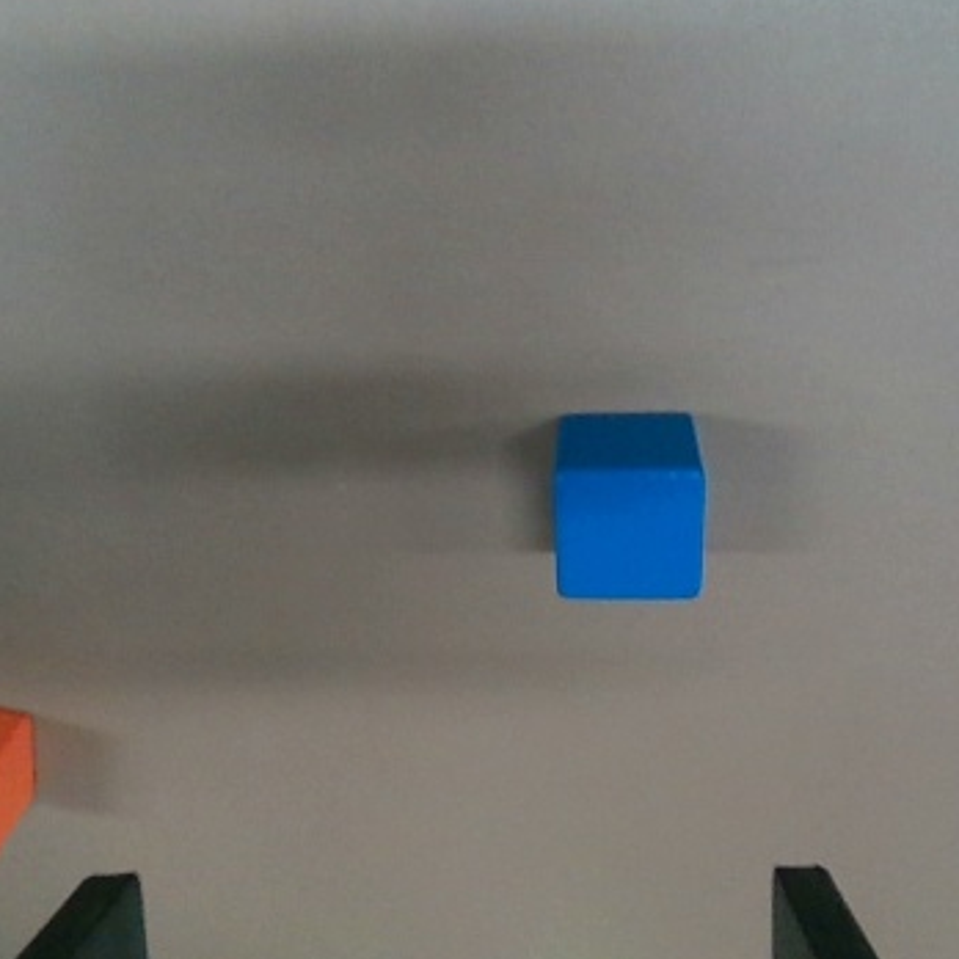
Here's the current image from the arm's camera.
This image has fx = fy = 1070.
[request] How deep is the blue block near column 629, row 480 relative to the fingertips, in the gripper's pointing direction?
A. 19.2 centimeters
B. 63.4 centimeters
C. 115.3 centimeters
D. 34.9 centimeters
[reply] A.
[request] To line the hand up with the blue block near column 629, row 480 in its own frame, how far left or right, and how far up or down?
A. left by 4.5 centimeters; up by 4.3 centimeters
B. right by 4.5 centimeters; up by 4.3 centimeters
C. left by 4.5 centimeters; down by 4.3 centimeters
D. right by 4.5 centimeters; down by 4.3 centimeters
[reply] B.
